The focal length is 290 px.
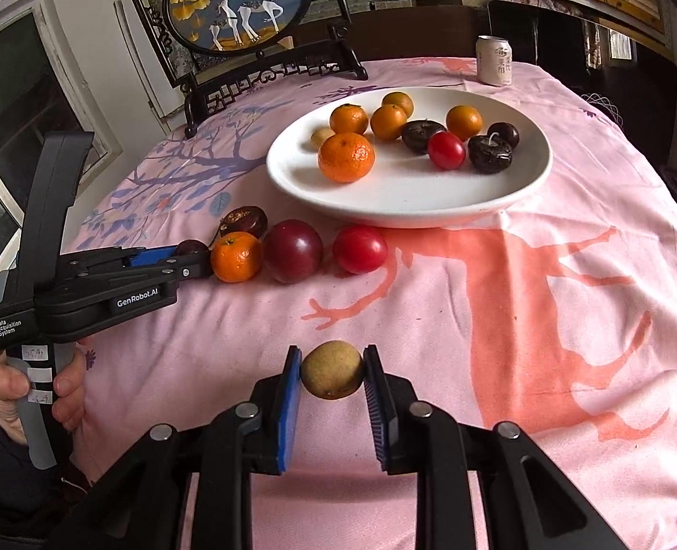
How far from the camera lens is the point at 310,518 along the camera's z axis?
9.3 centimetres

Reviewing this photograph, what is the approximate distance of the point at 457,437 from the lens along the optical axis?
6.2 cm

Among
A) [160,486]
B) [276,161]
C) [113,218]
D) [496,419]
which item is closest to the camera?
[160,486]

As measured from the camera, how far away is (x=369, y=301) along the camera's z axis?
0.557 ft

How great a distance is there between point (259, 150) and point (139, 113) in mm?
1334

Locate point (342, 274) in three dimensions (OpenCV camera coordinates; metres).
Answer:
(0.002, 0.000, 0.186)

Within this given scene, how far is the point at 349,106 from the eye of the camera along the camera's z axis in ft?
0.869

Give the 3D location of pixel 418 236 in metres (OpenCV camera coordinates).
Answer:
(0.054, -0.026, 0.191)

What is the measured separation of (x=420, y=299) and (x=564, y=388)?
9.7cm

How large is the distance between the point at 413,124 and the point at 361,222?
5.22 inches

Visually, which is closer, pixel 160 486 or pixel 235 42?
pixel 160 486

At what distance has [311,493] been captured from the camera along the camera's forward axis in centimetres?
10.4

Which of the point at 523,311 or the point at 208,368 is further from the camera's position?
the point at 208,368

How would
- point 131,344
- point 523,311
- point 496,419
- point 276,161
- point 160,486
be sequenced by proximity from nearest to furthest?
point 160,486
point 496,419
point 523,311
point 131,344
point 276,161

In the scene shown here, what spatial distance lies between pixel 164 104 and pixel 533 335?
1719 mm

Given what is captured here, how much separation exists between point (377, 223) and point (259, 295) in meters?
0.090

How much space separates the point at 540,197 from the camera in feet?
0.608

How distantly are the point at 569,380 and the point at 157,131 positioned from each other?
1.726 metres

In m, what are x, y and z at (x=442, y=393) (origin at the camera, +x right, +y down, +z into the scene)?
(0.050, 0.056, 0.126)

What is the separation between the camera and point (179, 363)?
0.167 m

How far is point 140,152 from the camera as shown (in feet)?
3.705

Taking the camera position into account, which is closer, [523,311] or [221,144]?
[523,311]

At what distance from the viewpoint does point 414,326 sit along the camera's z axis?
0.152 metres
